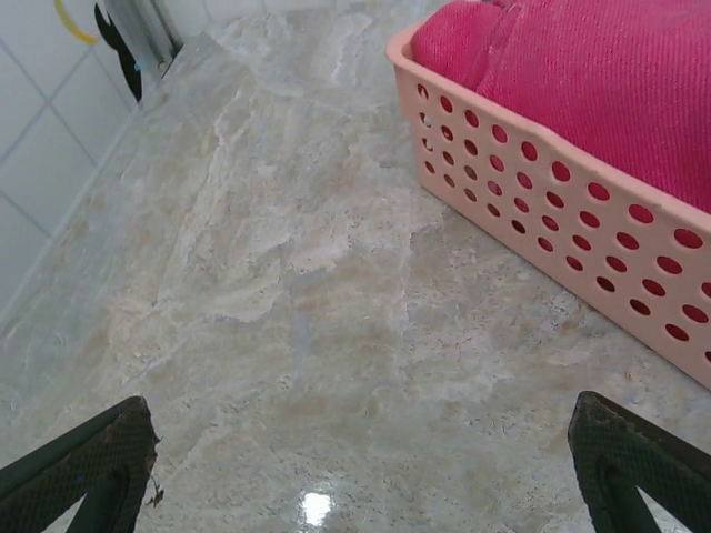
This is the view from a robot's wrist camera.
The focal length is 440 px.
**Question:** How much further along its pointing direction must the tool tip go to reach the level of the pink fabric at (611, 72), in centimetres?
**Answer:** Roughly 8 centimetres ahead of the tips.

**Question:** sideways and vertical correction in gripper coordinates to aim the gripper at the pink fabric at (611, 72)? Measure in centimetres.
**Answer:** Go 8 centimetres to the right and 7 centimetres up.

